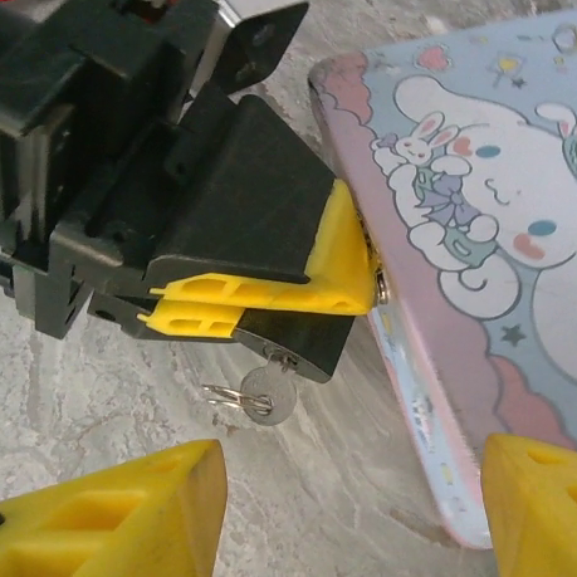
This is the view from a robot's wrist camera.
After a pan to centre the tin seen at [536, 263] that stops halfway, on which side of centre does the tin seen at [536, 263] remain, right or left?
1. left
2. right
2
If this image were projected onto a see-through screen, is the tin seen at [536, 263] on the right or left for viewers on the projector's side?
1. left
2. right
2
